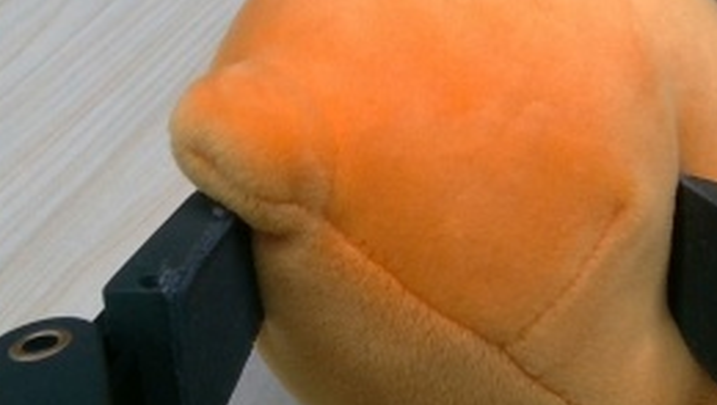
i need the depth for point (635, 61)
Point (635, 61) sits about 3.2 inches away.
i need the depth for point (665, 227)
Point (665, 227) sits about 3.3 inches away.
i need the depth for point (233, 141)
Point (233, 141) sits about 3.1 inches away.
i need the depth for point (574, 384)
Point (574, 384) sits about 3.2 inches away.
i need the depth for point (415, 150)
Point (415, 150) sits about 3.2 inches away.
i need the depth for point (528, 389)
Point (528, 389) sits about 3.2 inches away.
